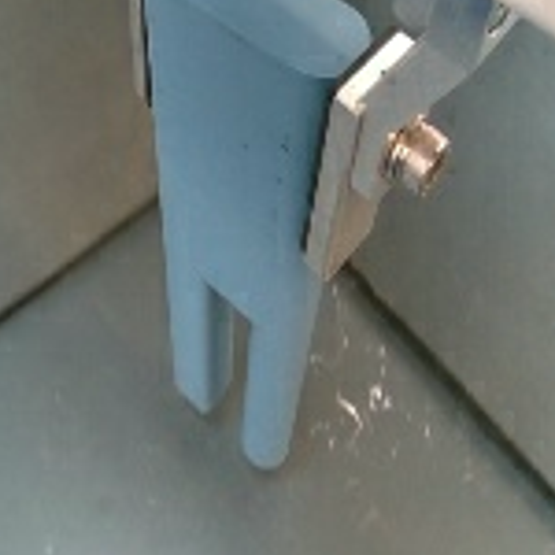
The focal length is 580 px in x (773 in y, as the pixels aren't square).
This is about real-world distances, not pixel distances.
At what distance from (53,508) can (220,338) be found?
9.7 centimetres

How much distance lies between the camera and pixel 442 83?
0.320 ft

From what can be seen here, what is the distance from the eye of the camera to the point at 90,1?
0.282 m

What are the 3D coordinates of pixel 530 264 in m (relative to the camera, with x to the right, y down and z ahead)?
(0.107, -0.004, 0.261)

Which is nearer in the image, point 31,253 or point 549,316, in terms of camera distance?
point 549,316

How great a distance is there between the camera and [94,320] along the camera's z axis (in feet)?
0.926

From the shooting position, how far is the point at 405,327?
0.294 metres

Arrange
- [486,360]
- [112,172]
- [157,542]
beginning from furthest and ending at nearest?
1. [112,172]
2. [486,360]
3. [157,542]

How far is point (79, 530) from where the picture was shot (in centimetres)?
23.6

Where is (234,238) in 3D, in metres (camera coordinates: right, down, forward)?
(-0.012, -0.008, 0.157)

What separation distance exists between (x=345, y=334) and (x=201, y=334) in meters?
0.104

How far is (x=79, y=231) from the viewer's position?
292 millimetres

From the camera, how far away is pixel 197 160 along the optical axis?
0.483 feet

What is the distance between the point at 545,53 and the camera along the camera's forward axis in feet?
0.855

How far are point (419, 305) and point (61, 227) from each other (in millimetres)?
179

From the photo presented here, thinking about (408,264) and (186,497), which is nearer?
(186,497)

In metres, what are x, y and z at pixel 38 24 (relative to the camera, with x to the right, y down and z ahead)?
(-0.116, -0.093, 0.269)

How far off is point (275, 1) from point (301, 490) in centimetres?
17.6

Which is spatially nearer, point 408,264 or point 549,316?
point 549,316

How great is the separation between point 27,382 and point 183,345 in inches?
3.68

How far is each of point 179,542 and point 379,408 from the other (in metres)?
0.102

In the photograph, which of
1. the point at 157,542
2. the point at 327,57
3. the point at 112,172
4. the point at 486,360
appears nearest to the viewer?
the point at 327,57

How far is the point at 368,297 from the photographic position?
304 mm
